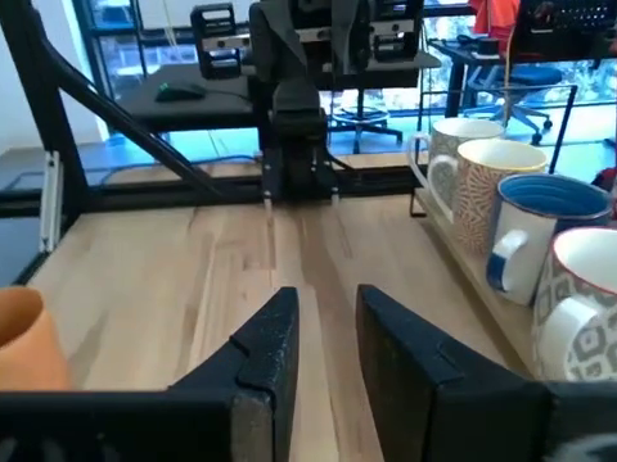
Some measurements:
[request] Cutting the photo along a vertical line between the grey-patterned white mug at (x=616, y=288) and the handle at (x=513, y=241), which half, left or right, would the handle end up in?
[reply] left
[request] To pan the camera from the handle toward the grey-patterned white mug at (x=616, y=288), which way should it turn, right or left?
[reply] right
